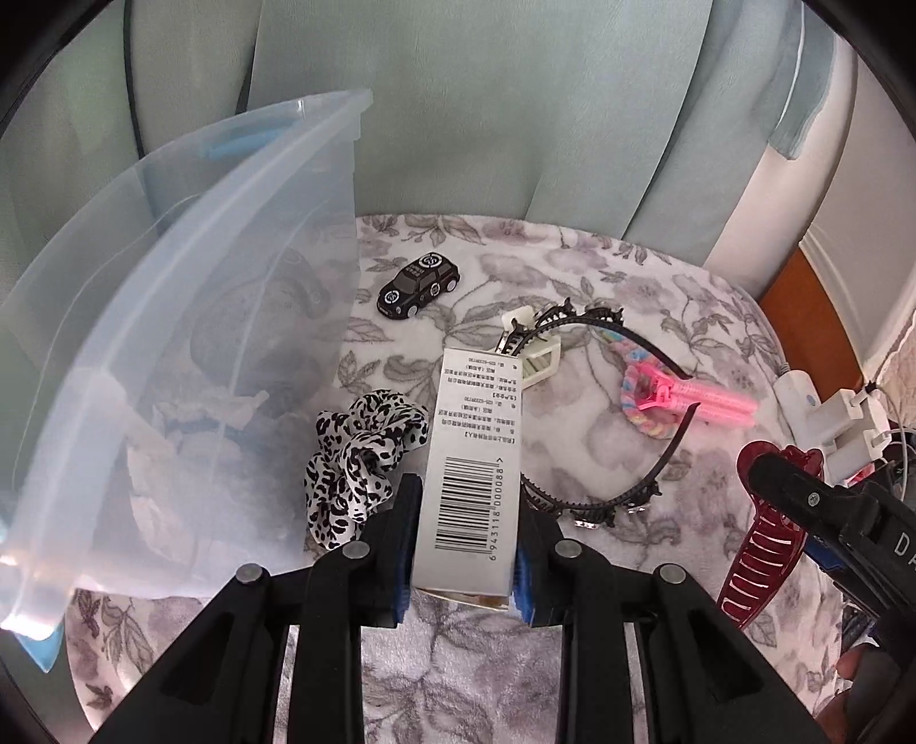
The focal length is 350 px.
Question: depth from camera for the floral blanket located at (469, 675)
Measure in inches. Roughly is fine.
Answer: 5in

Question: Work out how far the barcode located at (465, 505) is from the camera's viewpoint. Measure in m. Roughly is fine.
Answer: 0.08m

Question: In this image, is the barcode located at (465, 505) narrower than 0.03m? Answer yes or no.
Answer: Yes

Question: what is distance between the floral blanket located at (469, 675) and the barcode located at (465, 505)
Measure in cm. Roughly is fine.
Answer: 13cm

